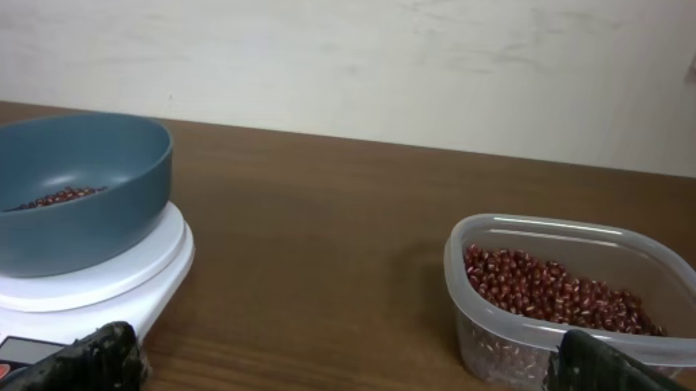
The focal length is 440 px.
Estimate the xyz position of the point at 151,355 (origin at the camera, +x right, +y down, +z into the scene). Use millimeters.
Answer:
(-132, 107, 294)

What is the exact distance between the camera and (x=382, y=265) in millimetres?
389

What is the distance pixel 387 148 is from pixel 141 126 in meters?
0.330

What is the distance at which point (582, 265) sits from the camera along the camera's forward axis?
32.6 centimetres

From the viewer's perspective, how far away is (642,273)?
1.012 ft

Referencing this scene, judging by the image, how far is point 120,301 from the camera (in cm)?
30.0

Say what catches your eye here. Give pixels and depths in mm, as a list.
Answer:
- pale off-white wall (327,28): 562 mm

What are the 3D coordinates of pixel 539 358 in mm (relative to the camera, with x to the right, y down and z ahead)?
(110, 93, 251)

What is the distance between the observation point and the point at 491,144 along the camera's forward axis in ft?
1.989

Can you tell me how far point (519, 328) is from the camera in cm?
23.7

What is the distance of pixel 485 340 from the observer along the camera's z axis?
26.2 cm

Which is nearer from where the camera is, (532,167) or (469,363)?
(469,363)

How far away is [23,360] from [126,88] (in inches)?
18.93

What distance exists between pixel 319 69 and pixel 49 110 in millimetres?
424

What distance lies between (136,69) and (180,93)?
0.232ft

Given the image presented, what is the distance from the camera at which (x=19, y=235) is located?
25.7cm

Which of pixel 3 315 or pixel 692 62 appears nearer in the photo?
pixel 3 315

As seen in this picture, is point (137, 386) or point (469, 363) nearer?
point (137, 386)
